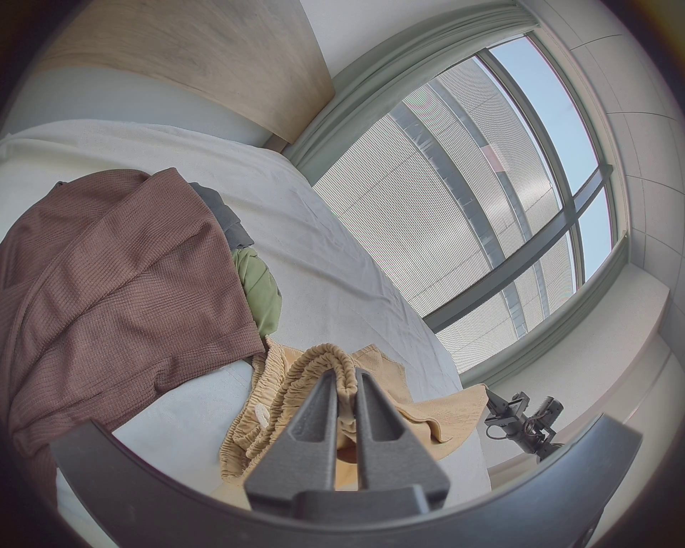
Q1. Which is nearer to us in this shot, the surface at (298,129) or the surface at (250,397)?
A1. surface at (250,397)

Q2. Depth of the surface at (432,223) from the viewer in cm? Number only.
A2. 112.7

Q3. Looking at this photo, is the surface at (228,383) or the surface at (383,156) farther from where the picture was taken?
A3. surface at (383,156)

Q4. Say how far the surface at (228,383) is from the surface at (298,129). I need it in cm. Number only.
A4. 111.3

